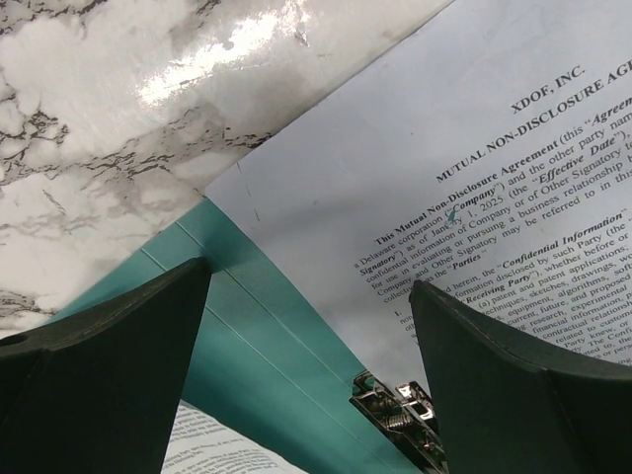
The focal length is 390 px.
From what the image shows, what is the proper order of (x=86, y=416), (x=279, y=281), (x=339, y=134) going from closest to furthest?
(x=86, y=416), (x=339, y=134), (x=279, y=281)

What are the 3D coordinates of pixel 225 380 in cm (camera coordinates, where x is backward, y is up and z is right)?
(-18.9, -6.8, -4.6)

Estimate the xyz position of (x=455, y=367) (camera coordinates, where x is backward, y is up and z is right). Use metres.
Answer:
(-0.101, -0.033, 0.036)

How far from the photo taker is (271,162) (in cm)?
13.0

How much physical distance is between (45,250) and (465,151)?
164mm

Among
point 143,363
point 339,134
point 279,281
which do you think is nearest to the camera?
point 143,363

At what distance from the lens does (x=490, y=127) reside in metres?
0.118

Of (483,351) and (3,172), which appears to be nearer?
(483,351)

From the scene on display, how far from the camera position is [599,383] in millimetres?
49

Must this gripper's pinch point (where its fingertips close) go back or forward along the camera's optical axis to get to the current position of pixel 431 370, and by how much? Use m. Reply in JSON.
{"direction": "back", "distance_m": 0.026}

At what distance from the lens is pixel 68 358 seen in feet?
0.241

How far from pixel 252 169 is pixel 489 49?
0.080 m

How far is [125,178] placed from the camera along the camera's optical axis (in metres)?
0.137

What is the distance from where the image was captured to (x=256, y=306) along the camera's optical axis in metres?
0.163

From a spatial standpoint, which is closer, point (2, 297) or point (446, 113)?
point (446, 113)

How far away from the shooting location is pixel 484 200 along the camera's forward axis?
5.12 inches

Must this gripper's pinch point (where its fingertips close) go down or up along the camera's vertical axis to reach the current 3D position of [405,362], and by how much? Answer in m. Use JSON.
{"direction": "down", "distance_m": 0.035}

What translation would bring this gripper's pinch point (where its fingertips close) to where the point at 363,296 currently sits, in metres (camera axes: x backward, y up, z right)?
(-0.006, -0.003, 0.024)

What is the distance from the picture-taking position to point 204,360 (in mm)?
183

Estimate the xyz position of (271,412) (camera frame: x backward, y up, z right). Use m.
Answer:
(-0.199, -0.088, -0.025)

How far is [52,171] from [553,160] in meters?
0.170

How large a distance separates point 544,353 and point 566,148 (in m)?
0.072

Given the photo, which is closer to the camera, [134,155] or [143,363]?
[143,363]

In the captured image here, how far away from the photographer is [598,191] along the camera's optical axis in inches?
4.91

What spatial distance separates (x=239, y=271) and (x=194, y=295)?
0.77 inches

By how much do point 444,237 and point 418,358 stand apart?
0.062m

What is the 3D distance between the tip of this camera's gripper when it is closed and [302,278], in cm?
0.6
